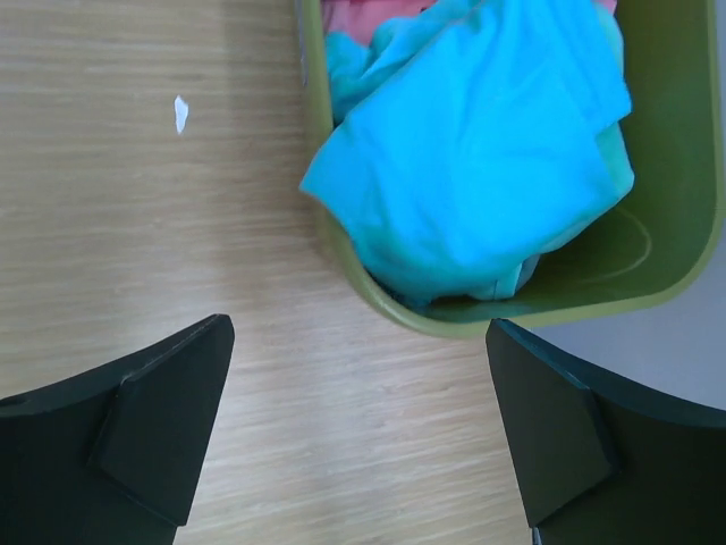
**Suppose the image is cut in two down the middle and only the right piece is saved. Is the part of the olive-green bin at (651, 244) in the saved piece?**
Yes

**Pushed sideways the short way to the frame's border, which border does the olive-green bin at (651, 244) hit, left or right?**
Right

